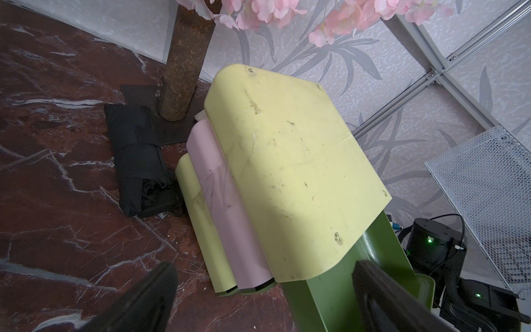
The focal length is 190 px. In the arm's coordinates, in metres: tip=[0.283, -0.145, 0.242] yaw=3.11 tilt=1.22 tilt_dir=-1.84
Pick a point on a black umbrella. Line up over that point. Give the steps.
Black umbrella: pixel (140, 166)
Spot straight below the gripper: (170, 304)
Offset right in the image ~ -0.095 m
Offset up in the image ~ 0.143 m
Image right, in the arm's axes = (cos(yaw), sin(yaw)) = (cos(3.11), sin(3.11)) = (-1.000, 0.032)
Image up, in the arm's axes = (-sin(yaw), cos(yaw)) = (-0.032, -1.000)
Move = offset right * image right + offset up * image up = -0.095 * (-1.000, 0.032) + 0.143 * (-0.032, -1.000) = (0.090, -0.146) m
New position = tip + move = (0.283, -0.145) + (0.090, -0.146) = (0.373, -0.291) m
Distance to move = sqrt(0.090**2 + (-0.146)**2) = 0.172 m
Lined up already (within 0.02 m)? 0.172 >= 0.02, so no
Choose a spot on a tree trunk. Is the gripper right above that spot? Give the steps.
Tree trunk: pixel (184, 63)
Spot straight below the gripper: (170, 304)
Offset right in the image ~ -0.093 m, after correcting for the viewing angle (in raw pixels, the point is right of the landing spot)
Offset up in the image ~ 0.280 m
Image right, in the arm's axes = (cos(yaw), sin(yaw)) = (cos(3.11), sin(3.11)) = (-1.000, 0.032)
Image up, in the arm's axes = (-sin(yaw), cos(yaw)) = (-0.032, -1.000)
Move = offset right * image right + offset up * image up = -0.093 * (-1.000, 0.032) + 0.280 * (-0.032, -1.000) = (0.084, -0.283) m
New position = tip + move = (0.283, -0.145) + (0.084, -0.283) = (0.367, -0.428) m
Distance to move = sqrt(0.084**2 + (-0.283)**2) = 0.295 m
Lined up (within 0.02 m)? 0.295 >= 0.02, so no
